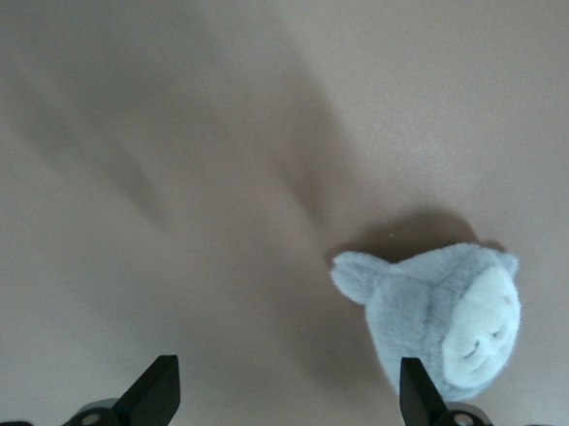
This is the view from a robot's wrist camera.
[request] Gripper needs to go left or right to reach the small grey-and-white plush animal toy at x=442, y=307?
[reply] Right.
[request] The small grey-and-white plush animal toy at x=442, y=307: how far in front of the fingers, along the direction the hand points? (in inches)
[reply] Around 1.7 inches.
